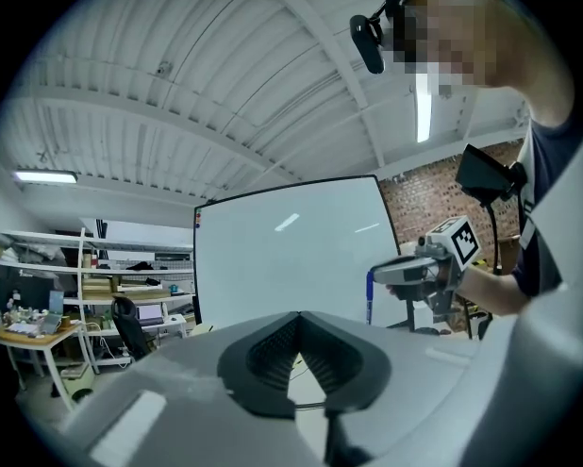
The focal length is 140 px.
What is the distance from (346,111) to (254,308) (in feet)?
7.006

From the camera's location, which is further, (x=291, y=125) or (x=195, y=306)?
(x=291, y=125)

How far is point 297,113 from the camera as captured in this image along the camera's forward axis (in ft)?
4.427

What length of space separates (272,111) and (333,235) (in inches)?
60.07

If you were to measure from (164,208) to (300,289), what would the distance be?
3.219 meters

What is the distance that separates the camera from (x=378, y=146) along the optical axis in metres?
1.699

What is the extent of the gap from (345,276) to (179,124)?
196.4 centimetres

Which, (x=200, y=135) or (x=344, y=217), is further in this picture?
(x=200, y=135)

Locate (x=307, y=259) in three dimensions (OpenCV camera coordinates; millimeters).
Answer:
(77, 131, 696)

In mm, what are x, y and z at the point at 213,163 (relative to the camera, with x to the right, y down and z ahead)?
(-1144, -1035, 1844)

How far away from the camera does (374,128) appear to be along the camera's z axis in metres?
1.397

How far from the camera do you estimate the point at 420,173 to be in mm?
1757

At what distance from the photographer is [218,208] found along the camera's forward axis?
809 mm

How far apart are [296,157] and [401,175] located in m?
1.770

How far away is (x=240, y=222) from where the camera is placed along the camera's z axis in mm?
776

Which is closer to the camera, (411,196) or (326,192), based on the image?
(326,192)

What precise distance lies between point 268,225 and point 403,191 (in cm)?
235.3

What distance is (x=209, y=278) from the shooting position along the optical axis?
721mm

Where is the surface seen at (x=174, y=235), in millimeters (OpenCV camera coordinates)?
(-3760, 37, 3877)

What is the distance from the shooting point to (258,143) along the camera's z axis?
1705mm

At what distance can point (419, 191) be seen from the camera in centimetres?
176.5

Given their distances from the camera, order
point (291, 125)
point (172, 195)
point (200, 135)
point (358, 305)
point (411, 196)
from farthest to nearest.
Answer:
point (172, 195) → point (411, 196) → point (291, 125) → point (200, 135) → point (358, 305)

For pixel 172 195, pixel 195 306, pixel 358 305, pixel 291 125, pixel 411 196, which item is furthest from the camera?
pixel 172 195
